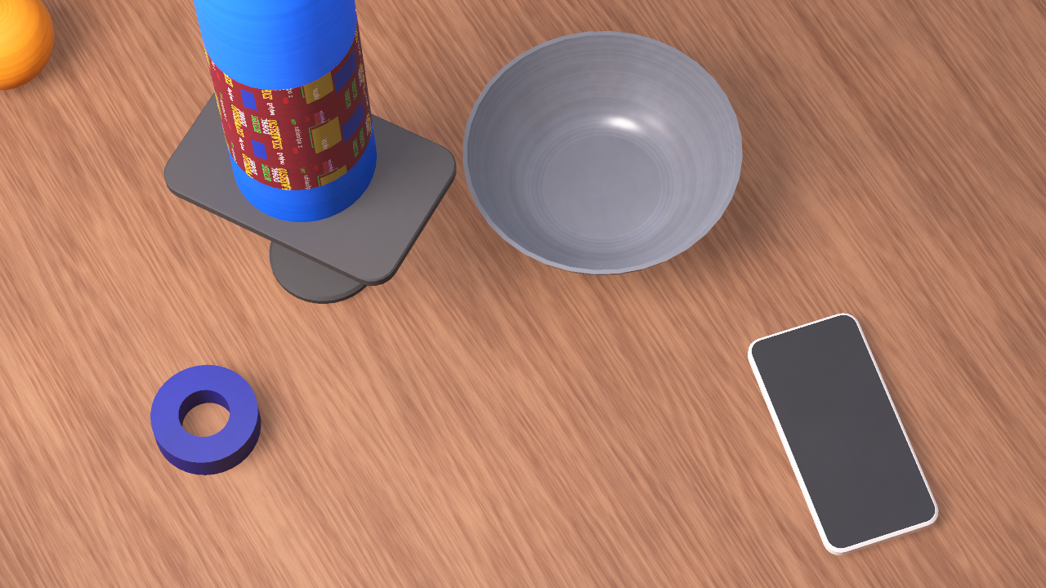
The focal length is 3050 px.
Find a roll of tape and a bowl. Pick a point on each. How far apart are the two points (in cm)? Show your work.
Roll of tape: at (215, 446), depth ≈ 187.5 cm
Bowl: at (602, 153), depth ≈ 197.8 cm
Gap in the image plane ≈ 30.4 cm
Depth gap = 197.8 - 187.5 = 10.3 cm
Straight-line distance = √(gap in the image plane² + depth gap²) = √(30.4² + 10.3²) = 32.1 cm
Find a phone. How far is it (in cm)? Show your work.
Location: (842, 434)
Opposite edges: (799, 325), (887, 541)
Apparent size = √((887 - 799)² + (541 - 325)²) = 233 px
Actual size ≈ 15.2 cm
Distance = focal length · actual size / apparent size = 3050 · 15.2 / 233 = 199.0 cm
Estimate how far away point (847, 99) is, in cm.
199.6
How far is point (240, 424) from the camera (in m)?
1.881
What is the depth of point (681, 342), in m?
1.919
